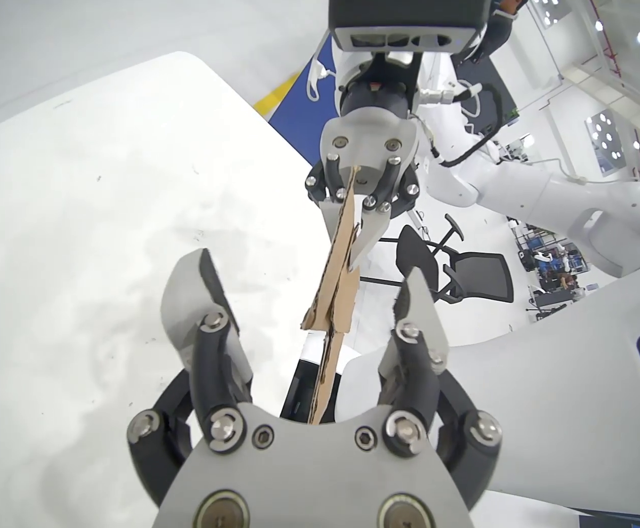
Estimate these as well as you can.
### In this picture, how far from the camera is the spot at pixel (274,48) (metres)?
Its depth is about 2.219 m.

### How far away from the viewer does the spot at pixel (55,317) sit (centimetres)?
26.4 cm or so.

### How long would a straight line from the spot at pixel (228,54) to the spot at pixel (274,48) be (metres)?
About 0.689 m, straight-line.

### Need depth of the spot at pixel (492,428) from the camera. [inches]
Roughly 2.6 in from the viewpoint.

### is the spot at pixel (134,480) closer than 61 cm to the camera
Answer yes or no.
yes

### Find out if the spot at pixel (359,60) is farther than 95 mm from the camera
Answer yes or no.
yes

